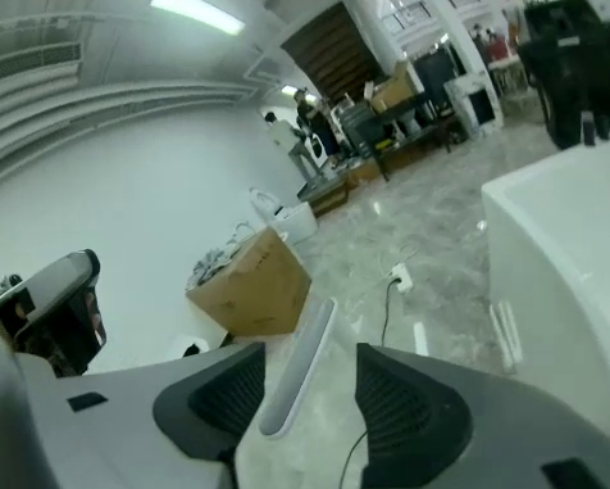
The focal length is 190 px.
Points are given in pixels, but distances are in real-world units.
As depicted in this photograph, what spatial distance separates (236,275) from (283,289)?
381 millimetres

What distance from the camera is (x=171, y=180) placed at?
69.19 inches

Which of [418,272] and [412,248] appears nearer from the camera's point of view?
[418,272]

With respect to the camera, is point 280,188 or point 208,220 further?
point 280,188

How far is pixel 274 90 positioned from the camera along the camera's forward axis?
3779 mm

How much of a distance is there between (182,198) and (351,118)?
266.1cm

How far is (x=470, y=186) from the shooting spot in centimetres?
132.2

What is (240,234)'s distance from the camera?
1960 mm

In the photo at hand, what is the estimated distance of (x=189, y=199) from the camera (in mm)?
1870

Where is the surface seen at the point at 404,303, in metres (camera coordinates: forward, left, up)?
(0.972, -0.548, -0.324)

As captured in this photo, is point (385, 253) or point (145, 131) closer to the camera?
point (385, 253)

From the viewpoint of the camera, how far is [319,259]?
1.953 metres

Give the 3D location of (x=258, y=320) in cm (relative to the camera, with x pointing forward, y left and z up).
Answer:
(138.6, 35.5, -57.0)

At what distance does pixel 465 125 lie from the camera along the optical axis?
6.312ft

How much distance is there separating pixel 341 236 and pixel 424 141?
6.739ft

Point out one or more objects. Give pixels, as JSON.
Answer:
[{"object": "handle", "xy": [294, 366]}]

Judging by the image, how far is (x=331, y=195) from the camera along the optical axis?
3.054 metres

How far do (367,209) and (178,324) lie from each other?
2219 millimetres
